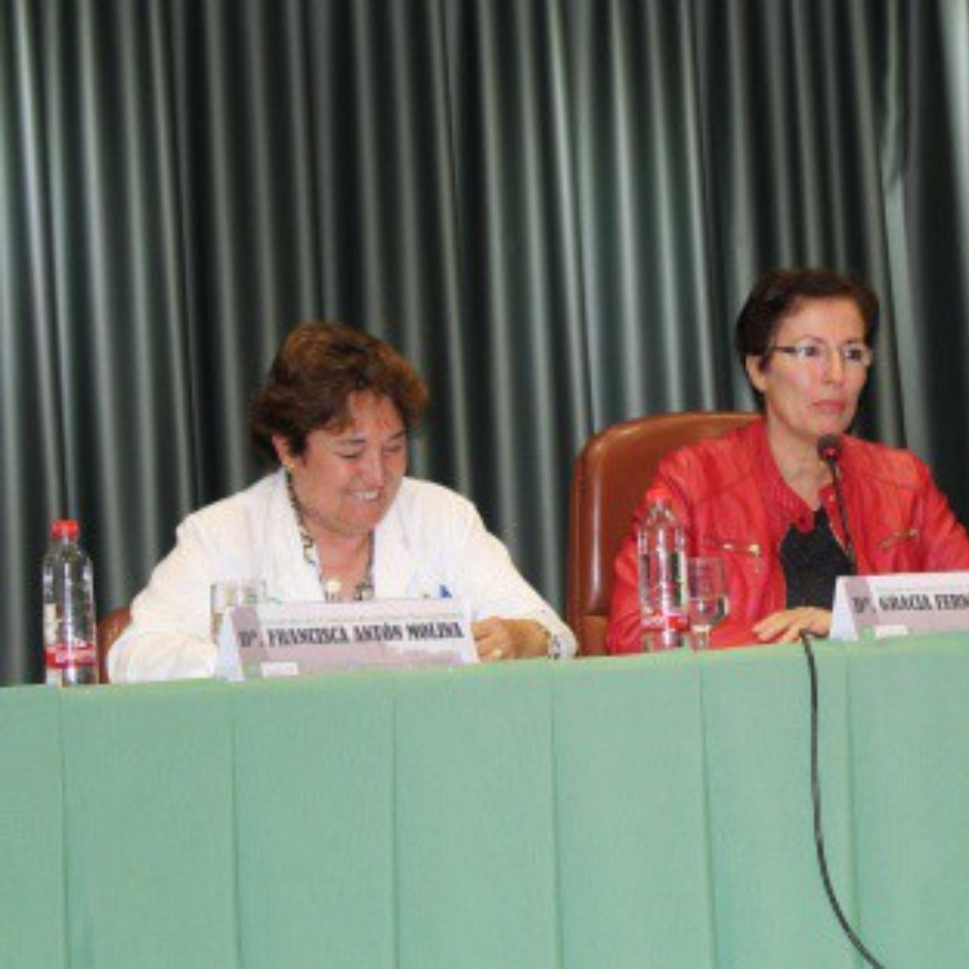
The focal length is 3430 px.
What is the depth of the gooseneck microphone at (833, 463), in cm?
508.8
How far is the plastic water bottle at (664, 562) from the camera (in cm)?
465.7
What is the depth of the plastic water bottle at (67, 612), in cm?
459.9
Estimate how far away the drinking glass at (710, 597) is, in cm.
458.5
